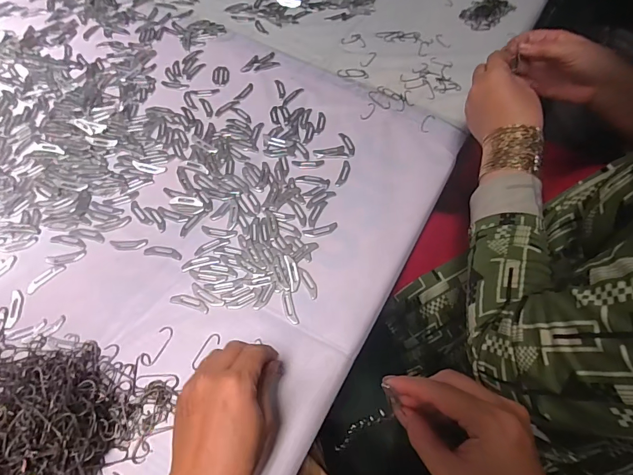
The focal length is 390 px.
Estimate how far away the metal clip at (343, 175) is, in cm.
52.0
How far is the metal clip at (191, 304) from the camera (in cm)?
43.1
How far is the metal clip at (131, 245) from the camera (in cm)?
46.4
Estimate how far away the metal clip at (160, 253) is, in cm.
46.0
